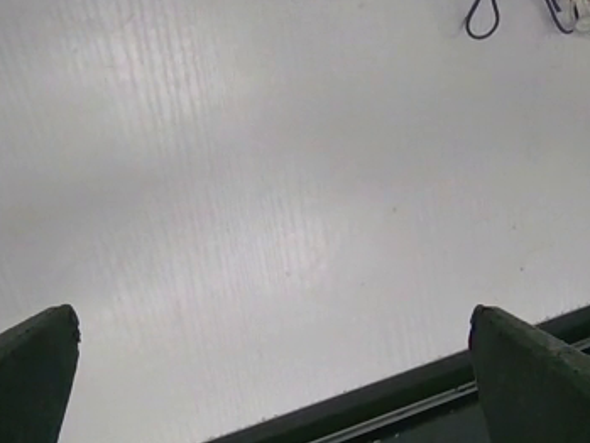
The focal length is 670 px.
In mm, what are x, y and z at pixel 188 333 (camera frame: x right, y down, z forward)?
(-55, 57, 337)

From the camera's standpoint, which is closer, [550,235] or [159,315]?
[159,315]

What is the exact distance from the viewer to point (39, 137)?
289mm

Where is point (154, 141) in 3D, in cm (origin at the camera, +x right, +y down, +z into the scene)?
(-6.5, -3.7, 30.8)

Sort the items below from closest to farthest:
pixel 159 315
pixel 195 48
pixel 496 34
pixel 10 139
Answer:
1. pixel 10 139
2. pixel 195 48
3. pixel 159 315
4. pixel 496 34

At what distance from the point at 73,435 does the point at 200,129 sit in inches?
6.50

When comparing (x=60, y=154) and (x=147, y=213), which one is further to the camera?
(x=147, y=213)

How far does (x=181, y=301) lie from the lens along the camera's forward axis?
0.33 meters

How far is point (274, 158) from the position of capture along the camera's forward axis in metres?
0.33

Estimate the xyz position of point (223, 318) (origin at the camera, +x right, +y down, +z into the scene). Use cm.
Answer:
(-3.7, 5.0, 34.2)

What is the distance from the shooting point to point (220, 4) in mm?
305

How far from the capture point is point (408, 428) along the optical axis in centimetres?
40.4

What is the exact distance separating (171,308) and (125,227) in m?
0.05

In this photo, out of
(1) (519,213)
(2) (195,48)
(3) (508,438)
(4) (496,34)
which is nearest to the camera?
(3) (508,438)

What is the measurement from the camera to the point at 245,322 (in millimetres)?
347

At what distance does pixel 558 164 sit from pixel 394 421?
0.18 m

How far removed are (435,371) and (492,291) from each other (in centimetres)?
6.0

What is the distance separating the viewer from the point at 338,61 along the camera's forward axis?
0.33 metres

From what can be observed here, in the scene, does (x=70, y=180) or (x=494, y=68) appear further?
(x=494, y=68)

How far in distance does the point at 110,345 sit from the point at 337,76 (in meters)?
0.17

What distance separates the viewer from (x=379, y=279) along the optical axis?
373 mm

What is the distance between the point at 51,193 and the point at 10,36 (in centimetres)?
6.9

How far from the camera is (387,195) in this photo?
1.187 ft
